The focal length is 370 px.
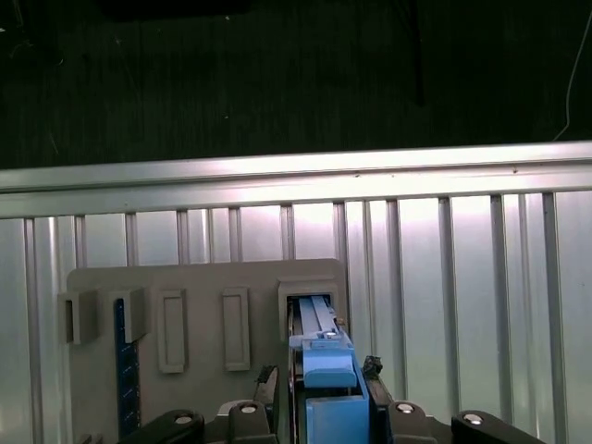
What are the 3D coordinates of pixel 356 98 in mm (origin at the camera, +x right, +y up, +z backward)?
(177, 373, -1067)

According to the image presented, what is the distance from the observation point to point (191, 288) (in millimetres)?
267

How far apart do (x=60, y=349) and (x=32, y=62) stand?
1161 mm

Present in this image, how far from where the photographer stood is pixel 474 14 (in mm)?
1076

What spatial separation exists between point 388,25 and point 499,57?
343 millimetres

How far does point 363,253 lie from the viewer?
276 mm

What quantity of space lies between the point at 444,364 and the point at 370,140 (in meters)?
0.87

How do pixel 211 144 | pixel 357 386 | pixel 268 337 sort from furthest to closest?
pixel 211 144 → pixel 268 337 → pixel 357 386

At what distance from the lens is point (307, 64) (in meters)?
1.07

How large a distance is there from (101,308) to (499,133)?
1.13m

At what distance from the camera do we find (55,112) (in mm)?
1077

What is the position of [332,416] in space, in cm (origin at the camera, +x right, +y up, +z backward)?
(1.2, -6.2, -11.8)

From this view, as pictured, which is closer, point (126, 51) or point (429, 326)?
point (429, 326)

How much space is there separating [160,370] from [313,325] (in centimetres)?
14.6

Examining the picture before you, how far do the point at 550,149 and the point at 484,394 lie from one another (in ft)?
0.63

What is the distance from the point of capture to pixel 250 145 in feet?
3.50

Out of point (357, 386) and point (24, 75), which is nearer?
point (357, 386)

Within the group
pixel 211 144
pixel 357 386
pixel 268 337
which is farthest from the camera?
pixel 211 144

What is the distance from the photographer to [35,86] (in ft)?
3.54

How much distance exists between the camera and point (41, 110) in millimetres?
1078

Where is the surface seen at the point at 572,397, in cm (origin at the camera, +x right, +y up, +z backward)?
(20.9, -13.0, -27.4)

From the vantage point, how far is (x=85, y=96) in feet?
3.53

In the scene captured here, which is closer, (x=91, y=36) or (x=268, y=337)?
(x=268, y=337)
